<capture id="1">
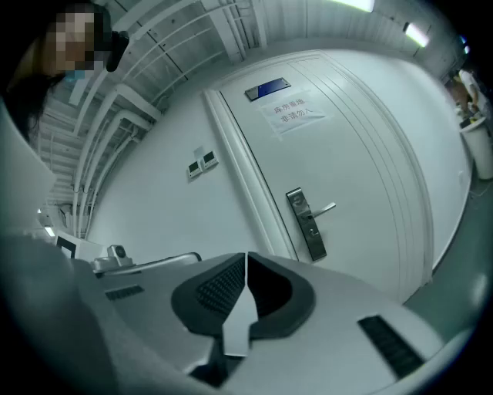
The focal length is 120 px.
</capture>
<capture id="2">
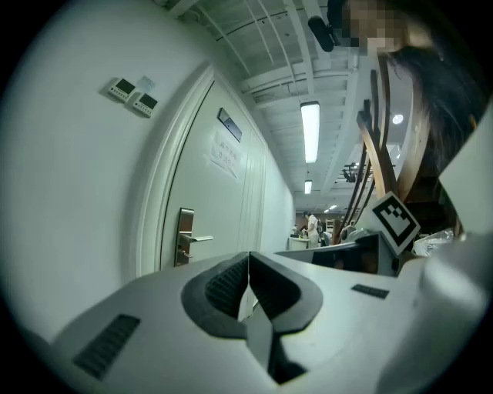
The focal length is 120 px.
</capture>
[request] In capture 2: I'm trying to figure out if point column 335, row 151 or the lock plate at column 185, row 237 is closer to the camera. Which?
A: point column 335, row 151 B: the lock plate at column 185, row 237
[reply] B
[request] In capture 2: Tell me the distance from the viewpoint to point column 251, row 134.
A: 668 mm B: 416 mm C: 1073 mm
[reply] C
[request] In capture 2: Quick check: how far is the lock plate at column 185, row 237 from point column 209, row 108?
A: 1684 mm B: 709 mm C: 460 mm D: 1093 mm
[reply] B
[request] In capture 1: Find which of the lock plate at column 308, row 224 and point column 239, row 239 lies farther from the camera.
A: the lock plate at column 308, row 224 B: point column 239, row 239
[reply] B
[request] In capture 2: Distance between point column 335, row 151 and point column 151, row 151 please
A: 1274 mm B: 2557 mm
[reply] B
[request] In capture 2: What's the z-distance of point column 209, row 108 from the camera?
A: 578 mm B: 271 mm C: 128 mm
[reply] A
